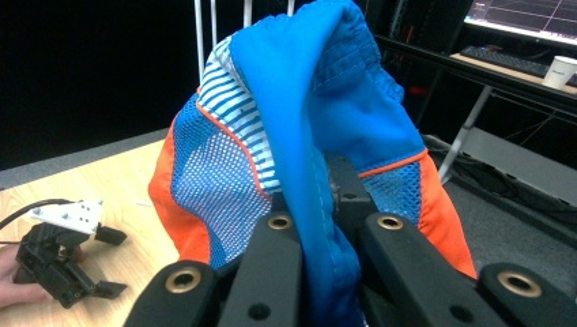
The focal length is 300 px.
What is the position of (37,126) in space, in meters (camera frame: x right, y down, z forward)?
(-1.149, -0.170, 1.346)

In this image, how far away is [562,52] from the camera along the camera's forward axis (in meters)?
1.209

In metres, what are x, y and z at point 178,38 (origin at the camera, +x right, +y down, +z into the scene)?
(-0.565, -0.643, 1.525)

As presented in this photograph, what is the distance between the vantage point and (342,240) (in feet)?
0.251

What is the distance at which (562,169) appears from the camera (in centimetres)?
128.7

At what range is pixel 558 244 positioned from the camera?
143.5 cm

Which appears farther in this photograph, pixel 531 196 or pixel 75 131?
pixel 531 196

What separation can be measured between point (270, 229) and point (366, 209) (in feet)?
0.091

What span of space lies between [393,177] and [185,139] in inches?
3.37

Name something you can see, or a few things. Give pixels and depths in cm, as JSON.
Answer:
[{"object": "cup", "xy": [561, 72], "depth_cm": 97.4}, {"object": "keyboard", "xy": [508, 60], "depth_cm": 117.8}]

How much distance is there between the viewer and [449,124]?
2049 millimetres

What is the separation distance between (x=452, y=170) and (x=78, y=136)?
2.126 metres

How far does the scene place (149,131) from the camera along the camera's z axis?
1684 mm

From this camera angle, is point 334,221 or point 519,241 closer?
point 334,221

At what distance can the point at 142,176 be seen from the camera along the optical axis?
0.625 metres

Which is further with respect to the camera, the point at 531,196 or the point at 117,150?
the point at 531,196

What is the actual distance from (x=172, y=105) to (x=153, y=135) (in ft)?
0.670

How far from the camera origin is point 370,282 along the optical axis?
0.072 meters
